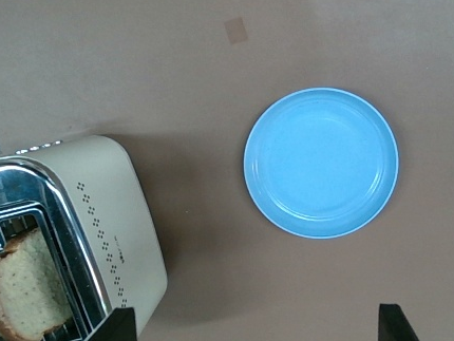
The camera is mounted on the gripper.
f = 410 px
(1) Is the bread slice at pixel 25,303 to the gripper's left or to its right?
Solution: Left
(2) The toaster, relative to the gripper: left side or right side?
Solution: Left
(3) Project the fingertip-to-blue plate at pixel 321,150 vector onto the approach axis: how long is it?
Solution: About 38.1 cm
